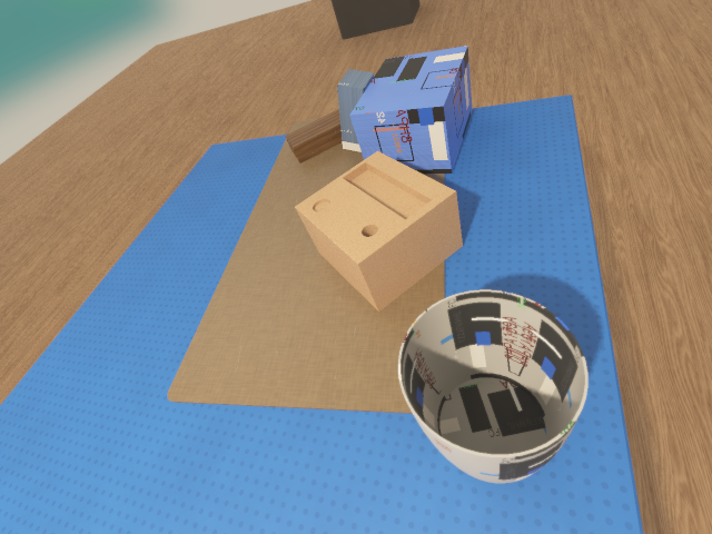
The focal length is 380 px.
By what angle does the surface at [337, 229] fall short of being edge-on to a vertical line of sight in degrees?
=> 90
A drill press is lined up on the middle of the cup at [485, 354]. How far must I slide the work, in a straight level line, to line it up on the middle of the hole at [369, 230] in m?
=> 0.160
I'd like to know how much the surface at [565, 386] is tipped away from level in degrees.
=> 86
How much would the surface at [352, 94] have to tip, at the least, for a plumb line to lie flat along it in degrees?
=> 0
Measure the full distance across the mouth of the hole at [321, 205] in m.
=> 0.018
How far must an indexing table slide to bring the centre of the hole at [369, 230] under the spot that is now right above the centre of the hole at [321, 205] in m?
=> 0.068
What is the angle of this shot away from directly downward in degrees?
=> 44
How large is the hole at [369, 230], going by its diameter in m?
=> 0.014
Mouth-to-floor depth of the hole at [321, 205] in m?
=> 0.003
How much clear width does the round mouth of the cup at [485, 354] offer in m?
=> 0.085
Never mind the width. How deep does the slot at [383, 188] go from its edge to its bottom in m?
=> 0.009
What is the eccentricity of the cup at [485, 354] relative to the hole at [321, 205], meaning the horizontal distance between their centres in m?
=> 0.225
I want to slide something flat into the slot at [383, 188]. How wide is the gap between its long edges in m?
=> 0.030
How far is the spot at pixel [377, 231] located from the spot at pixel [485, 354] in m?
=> 0.128
